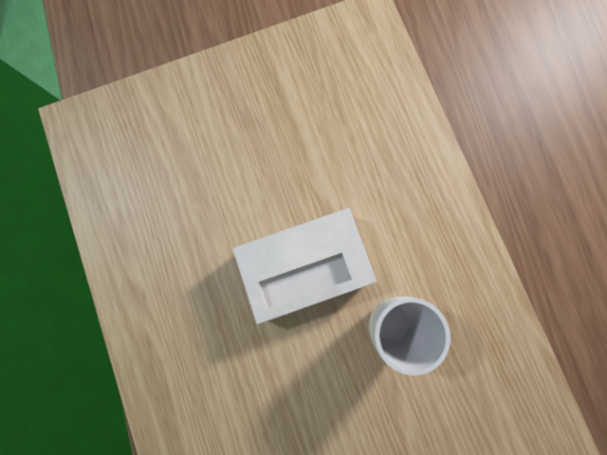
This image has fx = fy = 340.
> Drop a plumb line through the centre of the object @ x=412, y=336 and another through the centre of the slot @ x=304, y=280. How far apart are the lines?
0.101 meters
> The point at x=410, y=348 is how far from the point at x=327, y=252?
0.123 meters
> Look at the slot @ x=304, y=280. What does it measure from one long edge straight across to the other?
0.028 meters
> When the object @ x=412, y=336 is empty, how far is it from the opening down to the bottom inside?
0.073 meters
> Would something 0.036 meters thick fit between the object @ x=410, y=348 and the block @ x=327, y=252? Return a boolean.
False
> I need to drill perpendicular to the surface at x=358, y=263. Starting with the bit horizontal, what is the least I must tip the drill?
90 degrees
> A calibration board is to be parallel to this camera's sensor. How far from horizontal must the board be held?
7 degrees
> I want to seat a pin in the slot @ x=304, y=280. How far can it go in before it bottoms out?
0.010 meters
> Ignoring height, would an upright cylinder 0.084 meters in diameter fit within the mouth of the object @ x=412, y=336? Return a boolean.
False
